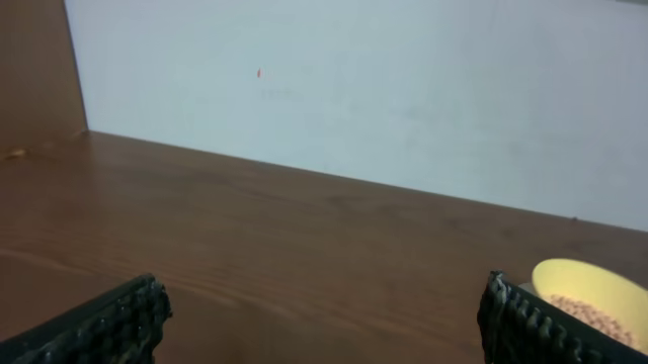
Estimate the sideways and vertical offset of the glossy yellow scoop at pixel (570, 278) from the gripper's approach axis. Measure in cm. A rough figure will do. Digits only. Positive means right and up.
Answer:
(25, -16)
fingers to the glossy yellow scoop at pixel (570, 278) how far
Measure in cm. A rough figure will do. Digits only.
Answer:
35
